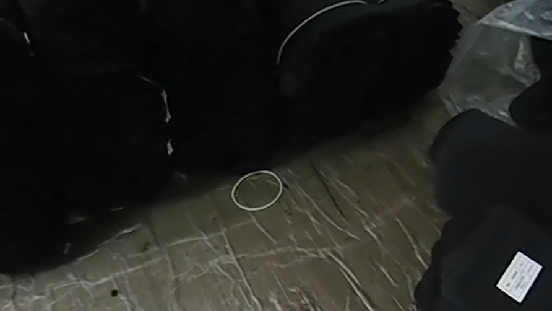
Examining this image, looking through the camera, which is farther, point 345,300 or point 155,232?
point 155,232

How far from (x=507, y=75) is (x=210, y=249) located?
1.405 ft

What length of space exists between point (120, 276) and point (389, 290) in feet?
0.836

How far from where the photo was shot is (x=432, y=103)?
1.787 ft

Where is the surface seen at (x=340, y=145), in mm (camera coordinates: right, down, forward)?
(75, -11, 512)

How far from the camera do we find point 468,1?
678 mm

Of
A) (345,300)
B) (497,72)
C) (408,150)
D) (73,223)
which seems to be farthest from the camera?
(497,72)

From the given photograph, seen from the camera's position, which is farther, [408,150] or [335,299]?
[408,150]

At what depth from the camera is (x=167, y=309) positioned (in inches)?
15.85

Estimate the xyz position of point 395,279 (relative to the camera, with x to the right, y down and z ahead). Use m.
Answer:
(0.110, 0.115, 0.408)

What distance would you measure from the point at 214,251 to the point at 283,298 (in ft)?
0.276

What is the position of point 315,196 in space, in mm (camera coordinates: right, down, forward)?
(42, 44, 475)

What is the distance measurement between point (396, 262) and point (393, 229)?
36 millimetres

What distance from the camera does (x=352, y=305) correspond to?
1.296ft

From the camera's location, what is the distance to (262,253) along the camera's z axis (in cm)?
43.3

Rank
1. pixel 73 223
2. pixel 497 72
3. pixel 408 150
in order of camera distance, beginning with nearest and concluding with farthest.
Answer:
1. pixel 73 223
2. pixel 408 150
3. pixel 497 72

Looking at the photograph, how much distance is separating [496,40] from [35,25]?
1.467 feet

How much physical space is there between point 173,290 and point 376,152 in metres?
0.267

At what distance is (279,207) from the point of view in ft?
1.539

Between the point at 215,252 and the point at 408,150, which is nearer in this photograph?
the point at 215,252

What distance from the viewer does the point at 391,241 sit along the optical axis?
43.2 cm

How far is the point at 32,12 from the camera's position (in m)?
0.301

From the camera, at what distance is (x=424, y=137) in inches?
20.33
